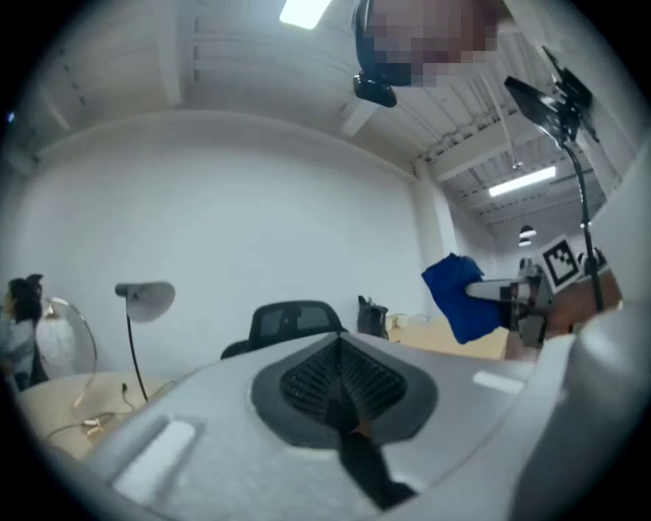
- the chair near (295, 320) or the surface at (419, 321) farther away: surface at (419, 321)
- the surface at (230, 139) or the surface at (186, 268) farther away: surface at (230, 139)
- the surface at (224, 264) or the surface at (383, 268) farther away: surface at (383, 268)
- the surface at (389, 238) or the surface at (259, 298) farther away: surface at (389, 238)
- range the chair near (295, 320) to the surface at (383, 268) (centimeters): 106.5
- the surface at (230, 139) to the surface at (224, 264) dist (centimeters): 94.7
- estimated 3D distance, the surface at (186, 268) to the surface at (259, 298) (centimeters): 47.8
